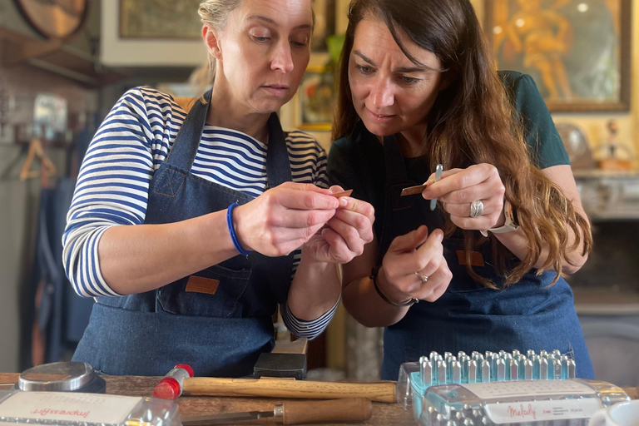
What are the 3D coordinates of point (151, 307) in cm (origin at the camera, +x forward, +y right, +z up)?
(111, -35, -20)

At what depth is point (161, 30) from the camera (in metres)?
3.33

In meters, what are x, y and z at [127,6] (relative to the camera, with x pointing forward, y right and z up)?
(3.29, -1.20, 1.29)

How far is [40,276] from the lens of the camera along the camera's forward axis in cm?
279

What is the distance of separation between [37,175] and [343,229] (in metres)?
2.42

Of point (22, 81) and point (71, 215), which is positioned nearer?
point (71, 215)

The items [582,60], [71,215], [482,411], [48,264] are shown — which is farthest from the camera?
[582,60]

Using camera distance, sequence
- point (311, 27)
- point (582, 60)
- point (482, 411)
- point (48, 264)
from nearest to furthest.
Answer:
1. point (482, 411)
2. point (311, 27)
3. point (48, 264)
4. point (582, 60)

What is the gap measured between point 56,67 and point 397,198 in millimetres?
2465

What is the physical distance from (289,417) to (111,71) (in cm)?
302

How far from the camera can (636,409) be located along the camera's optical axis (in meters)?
0.59

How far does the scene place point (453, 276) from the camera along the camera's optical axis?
4.10 feet

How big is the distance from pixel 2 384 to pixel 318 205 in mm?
608

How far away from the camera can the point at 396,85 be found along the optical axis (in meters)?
1.17

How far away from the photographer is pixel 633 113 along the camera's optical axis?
328 cm

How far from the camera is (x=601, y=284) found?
131 inches

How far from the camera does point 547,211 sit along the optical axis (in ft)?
3.67

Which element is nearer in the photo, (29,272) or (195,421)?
(195,421)

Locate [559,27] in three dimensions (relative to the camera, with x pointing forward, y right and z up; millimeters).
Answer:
(3256, 1485, 1145)

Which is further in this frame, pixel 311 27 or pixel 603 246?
pixel 603 246

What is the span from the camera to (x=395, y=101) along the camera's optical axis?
46.9 inches

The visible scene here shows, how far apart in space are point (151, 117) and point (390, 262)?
0.60m

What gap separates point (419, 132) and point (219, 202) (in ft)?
1.80
